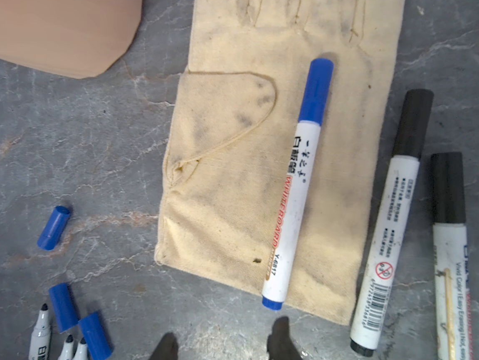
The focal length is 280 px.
**Question:** Which direction of camera yaw, right or left, would bring the plant pot near <15, 12> closer to the middle of the image?
a. left
b. right
**Answer:** a. left

**Question:** Suppose a toy car drives from the plant pot near <15, 12> straight to the photo's right side. Does it have to cross the middle of the photo?
a. yes
b. no
**Answer:** a. yes

